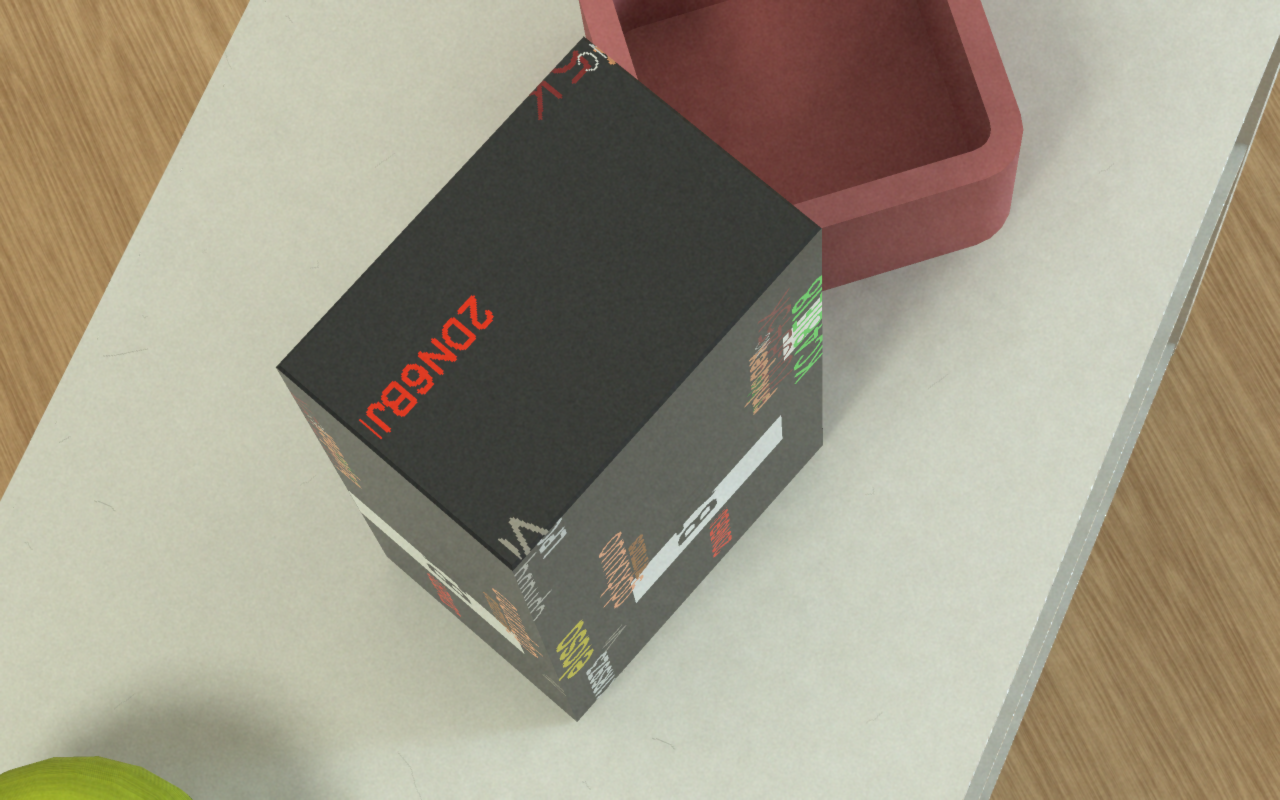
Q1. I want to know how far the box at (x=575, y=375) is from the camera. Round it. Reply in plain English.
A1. The estimated depth of the box at (x=575, y=375) from the camera is 0.6 m.

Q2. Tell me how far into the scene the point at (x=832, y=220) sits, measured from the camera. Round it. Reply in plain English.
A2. The point at (x=832, y=220) appears at a camera distance of 0.8 m.

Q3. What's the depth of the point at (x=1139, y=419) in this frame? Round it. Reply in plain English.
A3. Measured from the camera, the point at (x=1139, y=419) is 1.3 m away.

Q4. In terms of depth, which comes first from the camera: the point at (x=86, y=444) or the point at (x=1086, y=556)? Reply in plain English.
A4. Depth-wise, of the point at (x=86, y=444) and the point at (x=1086, y=556), the nearer is the point at (x=86, y=444).

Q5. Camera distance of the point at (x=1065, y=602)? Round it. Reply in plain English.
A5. The camera is separated from the point at (x=1065, y=602) by 1.3 m.

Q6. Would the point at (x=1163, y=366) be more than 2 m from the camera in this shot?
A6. no

